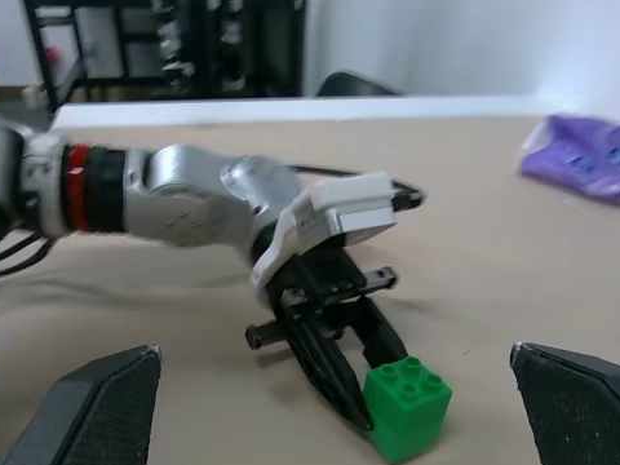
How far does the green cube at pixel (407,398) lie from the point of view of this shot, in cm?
24.4 cm
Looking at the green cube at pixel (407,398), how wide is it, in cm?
4.0 cm
